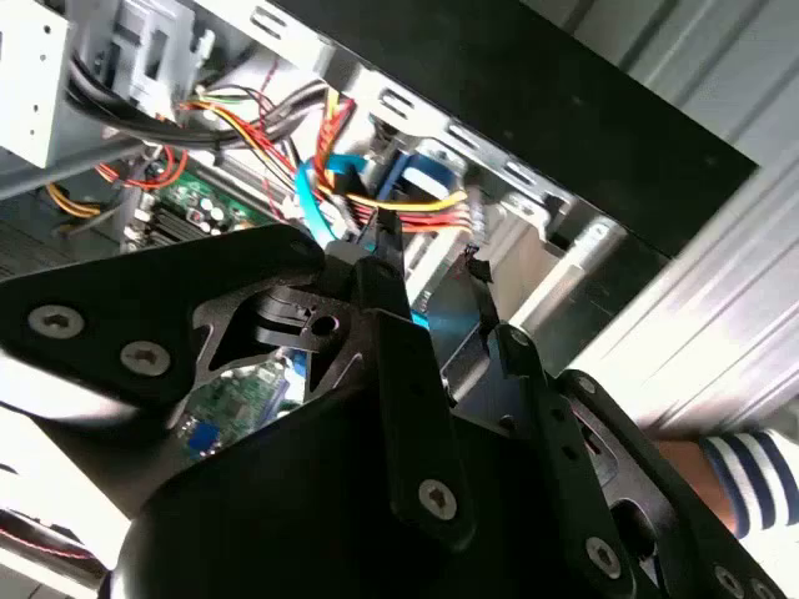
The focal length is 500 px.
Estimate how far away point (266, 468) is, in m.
0.07
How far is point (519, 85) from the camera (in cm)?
14.8
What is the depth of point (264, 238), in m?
0.10
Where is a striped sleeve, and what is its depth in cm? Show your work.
Position in the image: (755, 467)
Endpoints: (747, 435), (770, 528)
Apparent span = sqrt((770 - 747)^2 + (528 - 435)^2) = 96 px
Real span: about 7.3 cm
Depth = focal length * real span / apparent span = 500 * 7.3 / 96 = 38.0 cm
